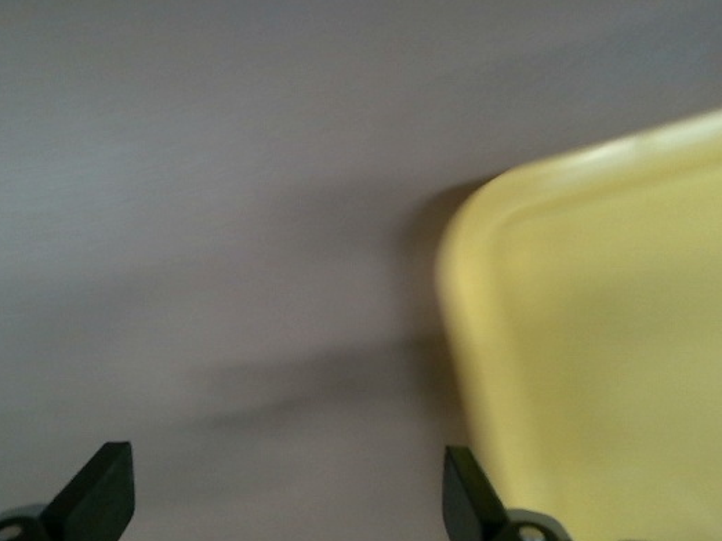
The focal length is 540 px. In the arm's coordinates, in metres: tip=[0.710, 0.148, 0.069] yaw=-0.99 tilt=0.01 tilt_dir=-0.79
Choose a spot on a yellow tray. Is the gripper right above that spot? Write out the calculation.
Yellow tray: pixel (602, 269)
Going straight down, the gripper lands at: (300, 381)
Offset right in the picture ≈ 0.132 m
Offset up in the picture ≈ 0.048 m
Picture right, in the arm's axes = (cos(yaw), sin(yaw)) = (cos(-0.99), sin(-0.99)) = (0.549, -0.836)
Picture up, in the arm's axes = (-sin(yaw), cos(yaw)) = (0.836, 0.549)
Move = offset right × picture right + offset up × picture up = 0.132 × (0.549, -0.836) + 0.048 × (0.836, 0.549) = (0.113, -0.084) m
Goal = tip + move = (0.710, 0.148) + (0.113, -0.084) = (0.823, 0.064) m
Distance to move = √(0.113² + (-0.084)²) = 0.141 m
Lined up (within 0.02 m)? 0.141 ≥ 0.02, so no
